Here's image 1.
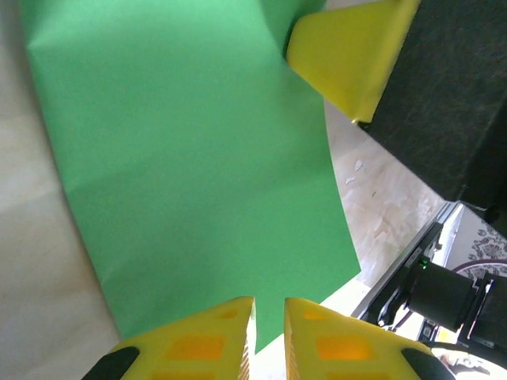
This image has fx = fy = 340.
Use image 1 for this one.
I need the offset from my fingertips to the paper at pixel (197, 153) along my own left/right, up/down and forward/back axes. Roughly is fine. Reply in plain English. It's 0.02 m left, 0.04 m up and 0.02 m forward.
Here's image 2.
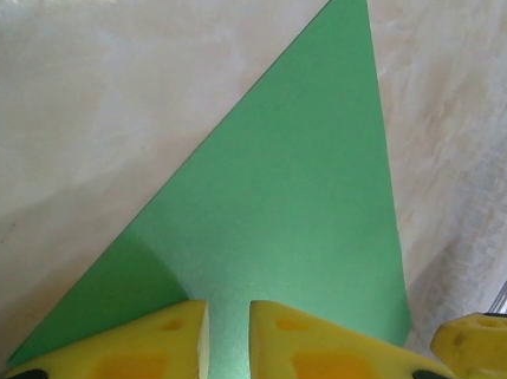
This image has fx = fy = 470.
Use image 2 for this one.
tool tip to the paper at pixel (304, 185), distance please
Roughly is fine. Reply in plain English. Around 0.04 m, I'd say.
